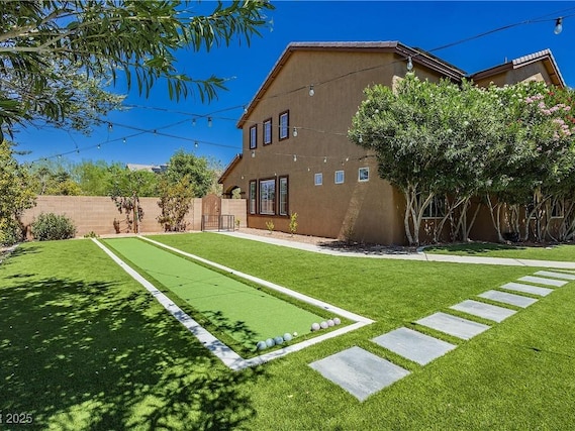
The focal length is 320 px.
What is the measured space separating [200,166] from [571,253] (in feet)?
99.8

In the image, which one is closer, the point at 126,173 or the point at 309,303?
the point at 309,303

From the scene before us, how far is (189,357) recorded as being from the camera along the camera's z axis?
3354 mm

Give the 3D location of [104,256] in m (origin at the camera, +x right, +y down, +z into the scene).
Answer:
(-5.55, 1.26, 9.84)

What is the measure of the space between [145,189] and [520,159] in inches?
665

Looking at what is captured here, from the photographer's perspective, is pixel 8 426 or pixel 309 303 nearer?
pixel 8 426

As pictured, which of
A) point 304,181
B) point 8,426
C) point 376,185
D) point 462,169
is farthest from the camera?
point 304,181

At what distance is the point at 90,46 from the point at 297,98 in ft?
48.0

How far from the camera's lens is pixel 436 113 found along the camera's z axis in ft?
30.2

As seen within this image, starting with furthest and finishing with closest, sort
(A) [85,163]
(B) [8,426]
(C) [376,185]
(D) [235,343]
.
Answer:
(A) [85,163]
(C) [376,185]
(D) [235,343]
(B) [8,426]

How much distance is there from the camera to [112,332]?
4.01 m

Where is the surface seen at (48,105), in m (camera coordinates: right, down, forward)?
(-1.90, -0.87, 2.58)

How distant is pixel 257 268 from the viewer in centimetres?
784

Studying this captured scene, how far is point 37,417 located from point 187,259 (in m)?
6.98

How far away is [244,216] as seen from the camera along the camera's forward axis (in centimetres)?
2015

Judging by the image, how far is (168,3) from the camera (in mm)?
1968

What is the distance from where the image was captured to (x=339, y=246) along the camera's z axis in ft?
38.5

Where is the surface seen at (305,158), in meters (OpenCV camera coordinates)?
(0.91, -2.76, 15.41)

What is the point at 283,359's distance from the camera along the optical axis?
326 cm

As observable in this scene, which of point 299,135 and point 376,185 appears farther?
point 299,135

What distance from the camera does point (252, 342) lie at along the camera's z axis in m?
3.75

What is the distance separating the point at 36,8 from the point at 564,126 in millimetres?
13288

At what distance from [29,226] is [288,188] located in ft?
37.7
